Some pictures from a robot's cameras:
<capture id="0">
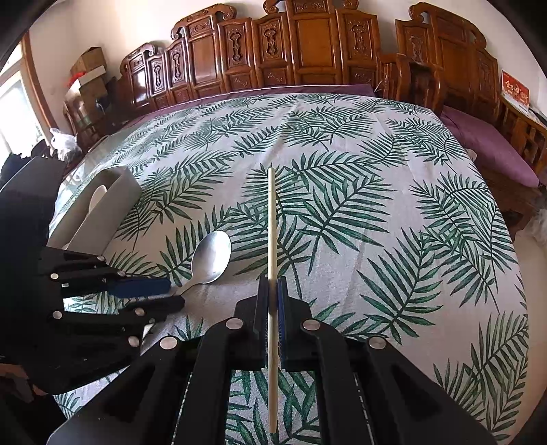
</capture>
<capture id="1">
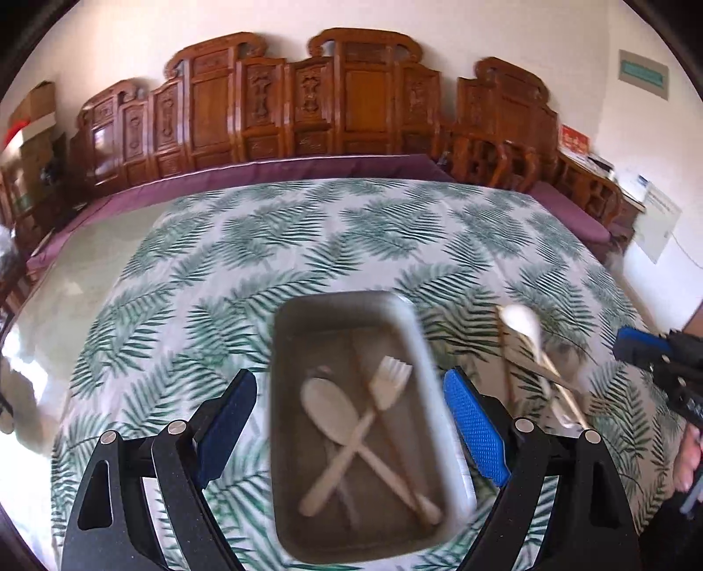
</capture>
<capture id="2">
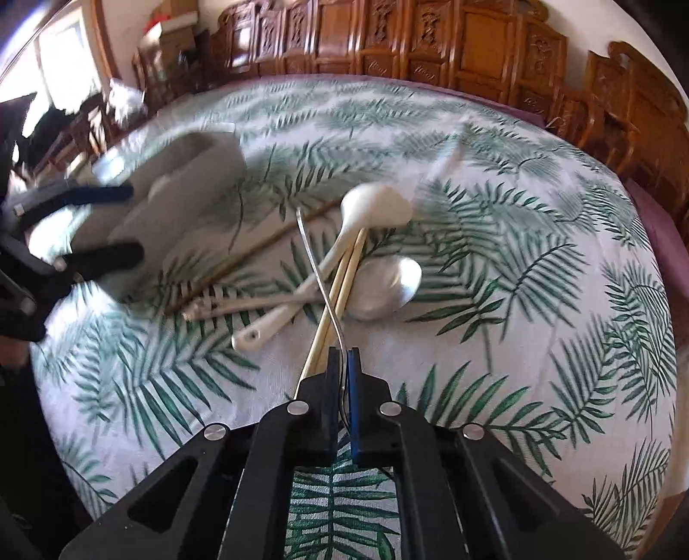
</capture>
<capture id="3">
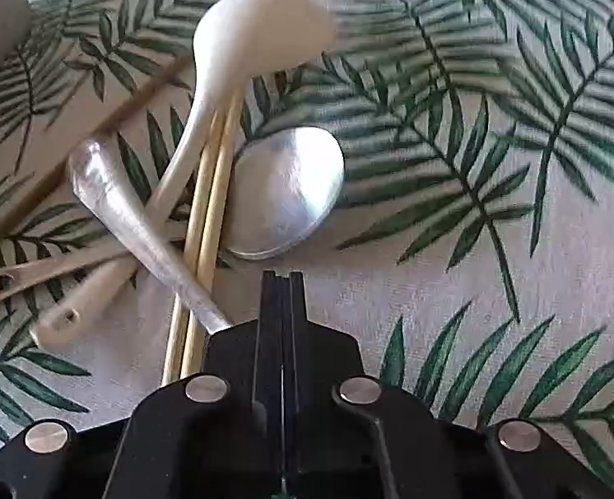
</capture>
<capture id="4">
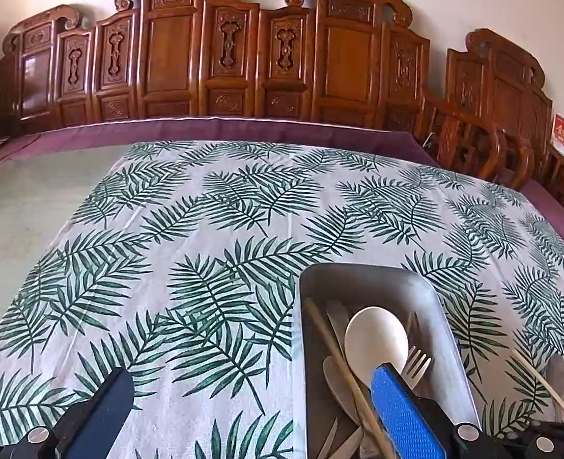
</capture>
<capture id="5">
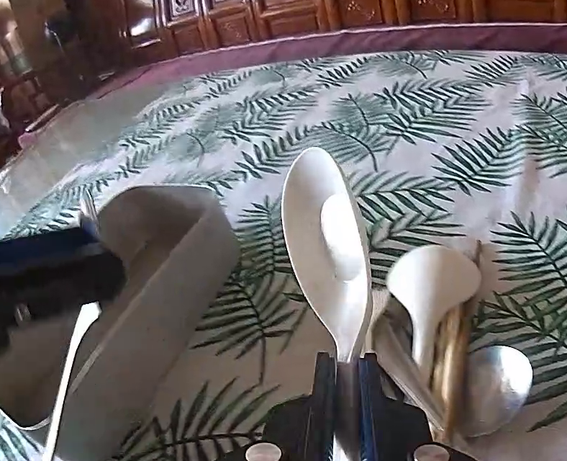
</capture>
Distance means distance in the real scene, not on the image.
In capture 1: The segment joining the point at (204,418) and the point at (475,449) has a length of 4 inches.
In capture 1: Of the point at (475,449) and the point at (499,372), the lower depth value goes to the point at (475,449).
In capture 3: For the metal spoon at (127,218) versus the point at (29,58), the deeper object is the point at (29,58).
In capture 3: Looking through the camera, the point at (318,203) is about 6 inches away.
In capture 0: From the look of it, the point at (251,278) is 7 inches from the camera.
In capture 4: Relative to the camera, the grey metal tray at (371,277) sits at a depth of 10 inches.
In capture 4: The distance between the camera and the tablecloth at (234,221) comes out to 15 inches.
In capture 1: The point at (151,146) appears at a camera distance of 36 inches.
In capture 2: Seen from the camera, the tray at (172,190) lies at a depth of 7 inches.
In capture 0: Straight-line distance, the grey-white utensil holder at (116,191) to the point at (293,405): 13 inches.
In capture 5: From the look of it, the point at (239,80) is 28 inches from the camera.
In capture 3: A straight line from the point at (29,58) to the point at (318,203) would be 8 inches long.
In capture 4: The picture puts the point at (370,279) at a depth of 10 inches.
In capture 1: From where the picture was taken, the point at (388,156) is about 42 inches away.
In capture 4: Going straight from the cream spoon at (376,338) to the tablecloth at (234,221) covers 9 inches.
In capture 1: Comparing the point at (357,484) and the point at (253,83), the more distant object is the point at (253,83).
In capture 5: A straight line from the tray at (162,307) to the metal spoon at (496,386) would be 8 inches long.
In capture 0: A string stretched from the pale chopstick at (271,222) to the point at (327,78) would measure 45 inches.
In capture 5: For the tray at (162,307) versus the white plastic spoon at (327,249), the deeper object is the tray.
